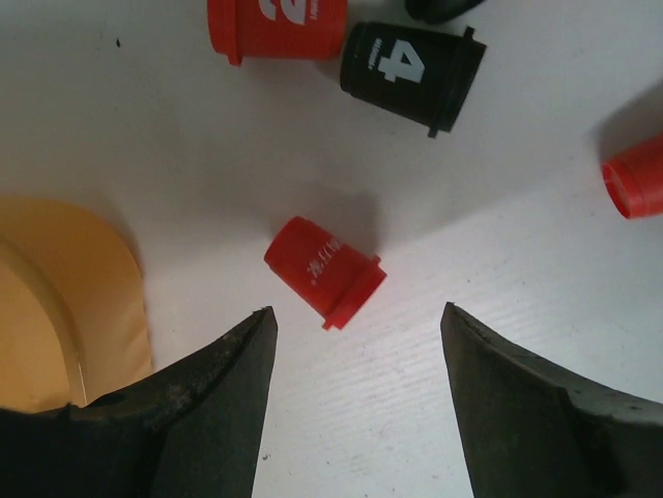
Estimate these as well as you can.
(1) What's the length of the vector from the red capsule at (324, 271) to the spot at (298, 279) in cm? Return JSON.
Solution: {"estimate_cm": 1.1}
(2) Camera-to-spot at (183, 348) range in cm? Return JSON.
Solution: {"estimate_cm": 19.9}
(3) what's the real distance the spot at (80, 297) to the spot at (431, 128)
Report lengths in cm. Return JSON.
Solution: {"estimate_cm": 13.1}
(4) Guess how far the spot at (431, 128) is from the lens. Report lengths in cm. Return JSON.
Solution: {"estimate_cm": 13.3}
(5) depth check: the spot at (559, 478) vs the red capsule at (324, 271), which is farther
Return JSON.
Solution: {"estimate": "red capsule at (324, 271)"}
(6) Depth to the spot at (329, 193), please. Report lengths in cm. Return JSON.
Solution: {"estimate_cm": 16.7}
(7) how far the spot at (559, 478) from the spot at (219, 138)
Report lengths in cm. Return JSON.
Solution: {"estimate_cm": 15.3}
